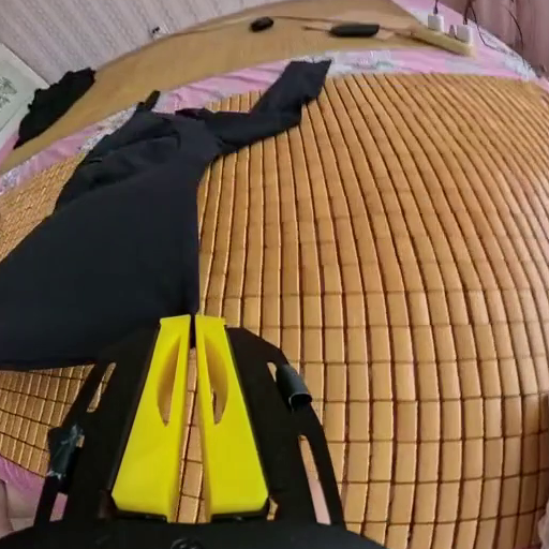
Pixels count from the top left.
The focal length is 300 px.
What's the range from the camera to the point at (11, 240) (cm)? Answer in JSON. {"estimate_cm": 62.7}
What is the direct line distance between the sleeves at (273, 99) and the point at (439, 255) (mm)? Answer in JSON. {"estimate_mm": 447}
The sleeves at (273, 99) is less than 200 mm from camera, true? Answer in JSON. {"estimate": false}
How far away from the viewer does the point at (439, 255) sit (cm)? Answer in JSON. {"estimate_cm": 36.8}
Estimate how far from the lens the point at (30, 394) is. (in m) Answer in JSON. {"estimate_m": 0.368}
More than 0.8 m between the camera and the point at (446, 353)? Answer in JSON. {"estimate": false}
